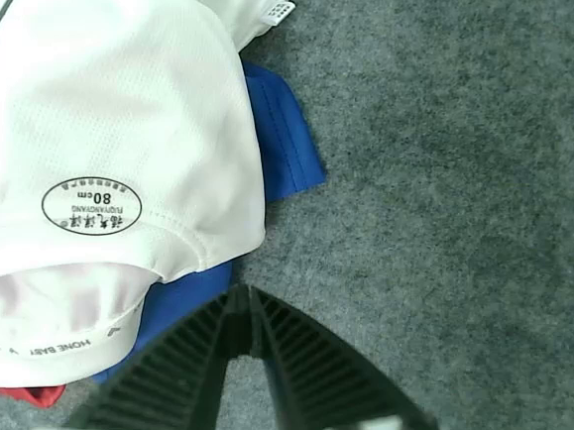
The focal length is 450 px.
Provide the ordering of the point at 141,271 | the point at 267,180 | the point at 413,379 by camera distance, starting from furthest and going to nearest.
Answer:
the point at 413,379, the point at 267,180, the point at 141,271

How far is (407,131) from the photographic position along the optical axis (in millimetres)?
239

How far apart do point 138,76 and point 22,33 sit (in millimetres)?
37

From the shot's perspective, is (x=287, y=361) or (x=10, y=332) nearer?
(x=287, y=361)

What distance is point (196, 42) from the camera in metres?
0.167

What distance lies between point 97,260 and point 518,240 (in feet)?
0.701

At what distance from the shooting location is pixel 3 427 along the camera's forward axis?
0.834 ft

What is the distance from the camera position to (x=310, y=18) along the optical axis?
231 millimetres

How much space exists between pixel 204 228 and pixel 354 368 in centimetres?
10.8

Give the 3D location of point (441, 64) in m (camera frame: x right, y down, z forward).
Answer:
(0.079, -0.077, 0.235)

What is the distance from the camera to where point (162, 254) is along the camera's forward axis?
6.85 inches

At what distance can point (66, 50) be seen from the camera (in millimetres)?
145

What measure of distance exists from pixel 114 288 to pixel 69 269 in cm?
1.7

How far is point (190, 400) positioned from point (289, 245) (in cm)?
16.2

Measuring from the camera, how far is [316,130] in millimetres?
237

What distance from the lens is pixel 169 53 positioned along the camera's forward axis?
0.526ft

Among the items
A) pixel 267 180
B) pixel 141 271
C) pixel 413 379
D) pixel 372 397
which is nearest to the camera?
pixel 372 397

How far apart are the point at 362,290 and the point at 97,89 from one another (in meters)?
0.168

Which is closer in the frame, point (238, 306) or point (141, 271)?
point (238, 306)

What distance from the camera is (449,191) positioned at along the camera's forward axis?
0.800 ft

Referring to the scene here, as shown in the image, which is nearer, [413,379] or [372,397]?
[372,397]

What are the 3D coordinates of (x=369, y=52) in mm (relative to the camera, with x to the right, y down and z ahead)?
(42, -83, 233)

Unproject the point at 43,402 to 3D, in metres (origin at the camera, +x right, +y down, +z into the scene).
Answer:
(-0.111, 0.085, 0.200)
